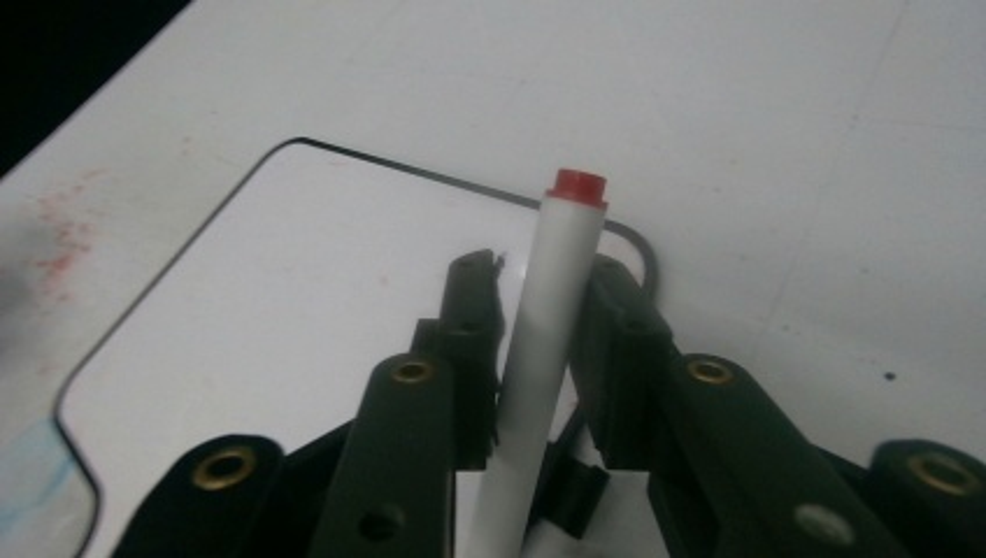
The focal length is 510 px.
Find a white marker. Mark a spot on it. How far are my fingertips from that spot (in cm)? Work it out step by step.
Where the fingertips would meet: at (532, 308), depth ≈ 11.2 cm
White marker: at (573, 205), depth ≈ 8.8 cm
Ahead = object depth - fingertip depth = 8.8 - 11.2 = -2.4 cm
Right of the fingertips ≈ 0.5 cm
Down from the fingertips ≈ -1.9 cm
Total distance = sqrt(ahead^2 + right^2 + down^2) = sqrt((-2.4)^2 + 0.5^2 + (-1.9)^2) = 3.1 cm
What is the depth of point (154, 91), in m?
0.355
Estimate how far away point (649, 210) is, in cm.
15.9
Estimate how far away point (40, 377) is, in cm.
22.5
